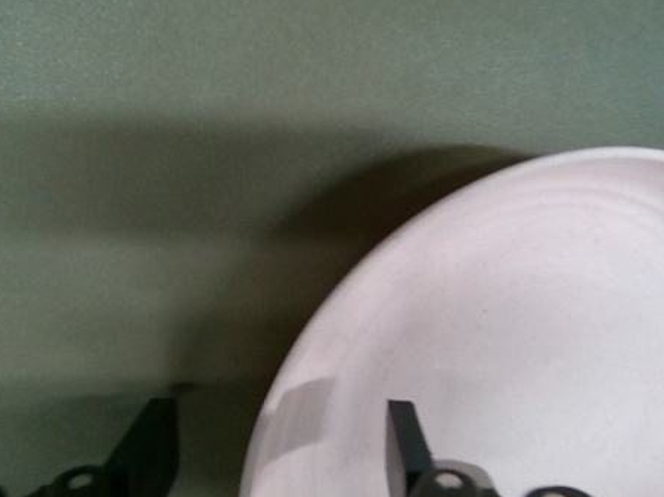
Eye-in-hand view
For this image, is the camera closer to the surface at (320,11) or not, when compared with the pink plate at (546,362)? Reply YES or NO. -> YES
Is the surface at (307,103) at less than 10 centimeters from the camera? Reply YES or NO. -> NO
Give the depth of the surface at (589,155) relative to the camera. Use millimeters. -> The surface at (589,155) sits about 158 millimeters away.
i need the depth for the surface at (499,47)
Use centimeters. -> Depth: 16.7 centimeters.
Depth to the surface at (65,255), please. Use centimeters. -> 14.4 centimeters from the camera.
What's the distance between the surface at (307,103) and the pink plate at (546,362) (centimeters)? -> The distance is about 11.8 centimeters.
